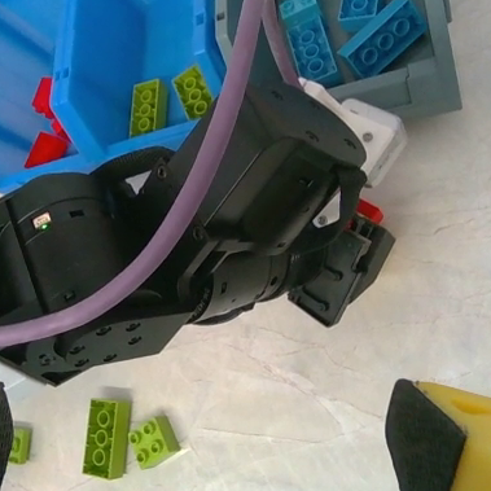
- Tap the lime green rectangular plastic brick at pixel <108, 429> on its right side, camera view. Does the lime green rectangular plastic brick at pixel <108, 429> end up closer or farther, relative to the blue brick at pixel <398, 25>? Return JSON.
- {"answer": "farther"}
- If a person looks straight into the lens, is the blue brick at pixel <398, 25> on their right side relative to the lime green rectangular plastic brick at pixel <108, 429>? Return JSON.
- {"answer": "no"}
